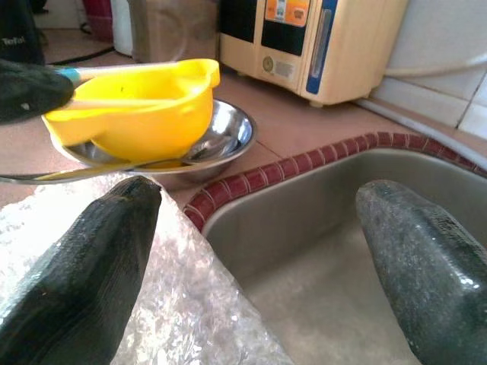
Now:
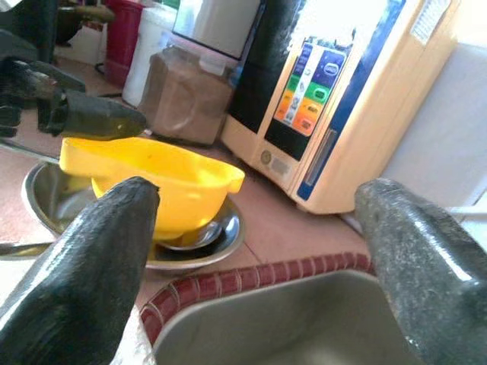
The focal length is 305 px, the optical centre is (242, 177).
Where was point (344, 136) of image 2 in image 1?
[340, 11]
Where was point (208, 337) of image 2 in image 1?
[251, 231]
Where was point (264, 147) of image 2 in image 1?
[263, 54]
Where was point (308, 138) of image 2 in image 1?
[304, 27]
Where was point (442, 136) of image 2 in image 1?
out of view
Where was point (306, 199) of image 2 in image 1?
[316, 93]
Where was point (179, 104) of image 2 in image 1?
[168, 36]
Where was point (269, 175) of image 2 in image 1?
[275, 80]
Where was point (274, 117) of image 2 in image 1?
[265, 18]
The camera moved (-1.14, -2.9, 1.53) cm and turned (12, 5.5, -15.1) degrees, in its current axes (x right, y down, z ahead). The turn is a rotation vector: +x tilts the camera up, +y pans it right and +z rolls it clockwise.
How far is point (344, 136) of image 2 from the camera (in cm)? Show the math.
Match in image 1: (340, 11)
Lens distortion: small
Without the rotation = (340, 11) rotated by (-12, -5.5, 15.1) degrees = (330, 113)
Parallax in y = 113 - 136 = -23 px
Pixels from centre = 113 - 177 = -64 px
Depth = (focal length × move down - pixels from centre × move ahead) / parallax = (305 × (-2.9) - (-64) × 1.53) / (-23) = (-884.5 - (-97.92)) / (-23) = -786.58 / (-23) = 34.2 cm
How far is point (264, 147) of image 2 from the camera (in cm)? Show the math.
Match in image 1: (263, 54)
Lens distortion: small
Without the rotation = (263, 54) rotated by (-12, -5.5, 15.1) degrees = (255, 128)
Parallax in y = 128 - 147 = -19 px
Pixels from centre = 128 - 177 = -49 px
Depth = (focal length × move down - pixels from centre × move ahead) / parallax = (305 × (-2.9) - (-49) × 1.53) / (-19) = (-884.5 - (-74.97)) / (-19) = -809.53 / (-19) = 42.6 cm
